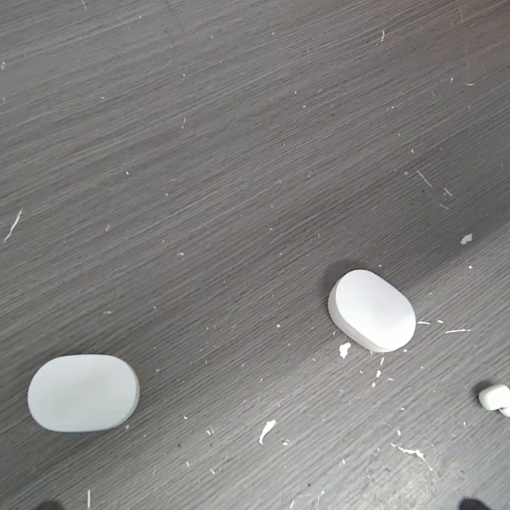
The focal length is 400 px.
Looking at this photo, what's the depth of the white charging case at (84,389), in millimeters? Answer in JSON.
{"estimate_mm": 230}
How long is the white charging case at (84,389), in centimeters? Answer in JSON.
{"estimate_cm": 6.1}
